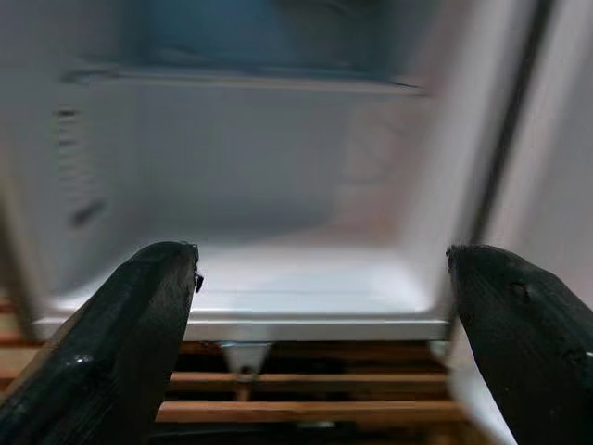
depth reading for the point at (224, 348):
34 cm
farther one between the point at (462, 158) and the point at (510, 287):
the point at (462, 158)
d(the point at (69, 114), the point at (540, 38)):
37 cm
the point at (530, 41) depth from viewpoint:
24 cm
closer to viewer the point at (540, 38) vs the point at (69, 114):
the point at (540, 38)
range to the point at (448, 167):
32 cm
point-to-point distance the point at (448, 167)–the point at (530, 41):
11 cm
